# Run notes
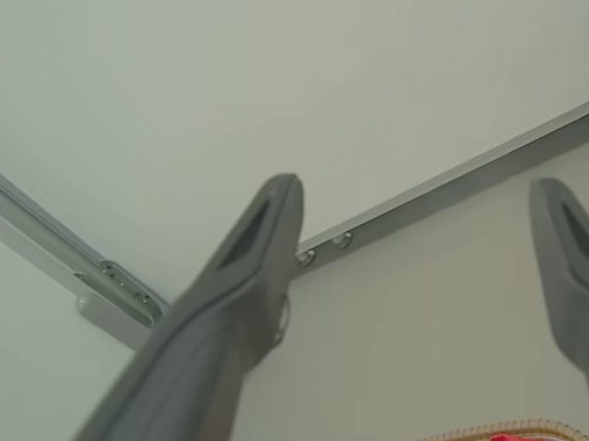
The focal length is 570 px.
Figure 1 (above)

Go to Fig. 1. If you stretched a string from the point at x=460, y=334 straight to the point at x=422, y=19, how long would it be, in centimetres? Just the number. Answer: 42.4
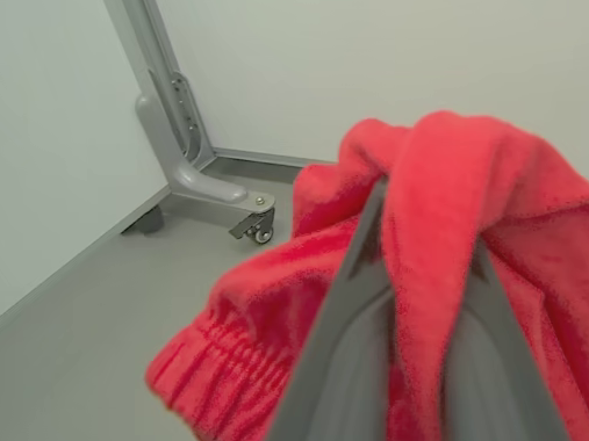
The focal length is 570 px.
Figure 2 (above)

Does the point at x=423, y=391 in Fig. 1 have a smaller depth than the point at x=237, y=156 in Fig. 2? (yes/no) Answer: Yes.
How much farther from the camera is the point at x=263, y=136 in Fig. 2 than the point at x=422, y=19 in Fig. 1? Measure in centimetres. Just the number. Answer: 32.9
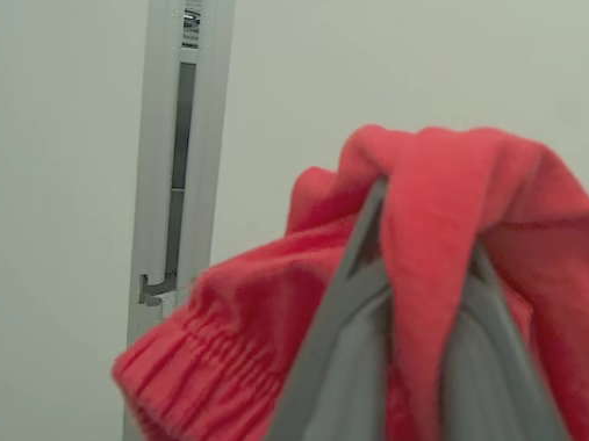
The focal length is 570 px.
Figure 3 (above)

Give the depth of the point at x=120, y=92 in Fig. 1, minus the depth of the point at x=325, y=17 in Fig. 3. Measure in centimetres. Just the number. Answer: 23.7
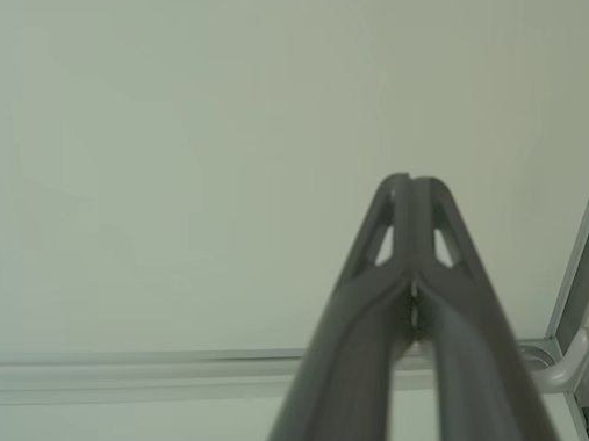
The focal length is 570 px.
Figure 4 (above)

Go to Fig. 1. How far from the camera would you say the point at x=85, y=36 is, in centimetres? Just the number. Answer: 83.5
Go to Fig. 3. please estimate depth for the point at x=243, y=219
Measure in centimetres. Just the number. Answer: 70.1
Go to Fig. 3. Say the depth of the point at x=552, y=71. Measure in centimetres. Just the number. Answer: 71.0
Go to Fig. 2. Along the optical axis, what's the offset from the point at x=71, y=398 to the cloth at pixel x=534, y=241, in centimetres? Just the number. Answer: -75.1
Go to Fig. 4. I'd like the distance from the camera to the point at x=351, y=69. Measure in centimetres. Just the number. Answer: 77.6
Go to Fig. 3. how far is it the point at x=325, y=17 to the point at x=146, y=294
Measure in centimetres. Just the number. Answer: 38.3
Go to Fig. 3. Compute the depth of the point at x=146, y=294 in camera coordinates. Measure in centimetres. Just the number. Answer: 71.2
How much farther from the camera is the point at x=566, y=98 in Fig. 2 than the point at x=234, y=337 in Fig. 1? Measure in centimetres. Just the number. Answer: 61.5
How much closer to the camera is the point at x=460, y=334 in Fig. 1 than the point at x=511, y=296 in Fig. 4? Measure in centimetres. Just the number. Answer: 29.9
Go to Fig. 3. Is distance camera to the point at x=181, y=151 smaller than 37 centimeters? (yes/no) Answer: No.
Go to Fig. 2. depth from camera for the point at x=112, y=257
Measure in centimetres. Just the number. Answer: 108.5
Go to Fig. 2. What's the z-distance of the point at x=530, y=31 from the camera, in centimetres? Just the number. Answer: 67.1
